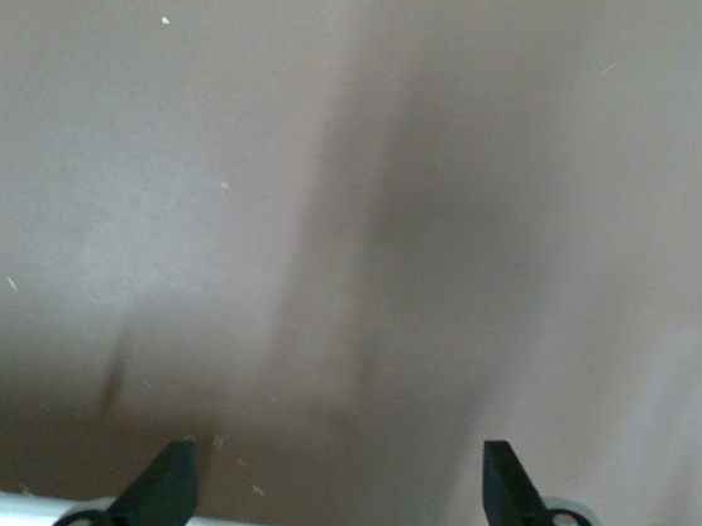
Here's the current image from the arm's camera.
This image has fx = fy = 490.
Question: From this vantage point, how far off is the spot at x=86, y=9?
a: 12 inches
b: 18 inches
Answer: a

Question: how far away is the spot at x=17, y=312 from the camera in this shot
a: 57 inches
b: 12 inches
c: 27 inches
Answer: b

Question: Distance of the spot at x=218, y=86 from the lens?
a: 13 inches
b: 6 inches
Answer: a

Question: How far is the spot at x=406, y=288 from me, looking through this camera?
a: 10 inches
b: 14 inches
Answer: b

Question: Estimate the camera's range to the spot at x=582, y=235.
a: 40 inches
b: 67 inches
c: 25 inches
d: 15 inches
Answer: d

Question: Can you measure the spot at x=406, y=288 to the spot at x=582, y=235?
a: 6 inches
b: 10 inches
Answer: a

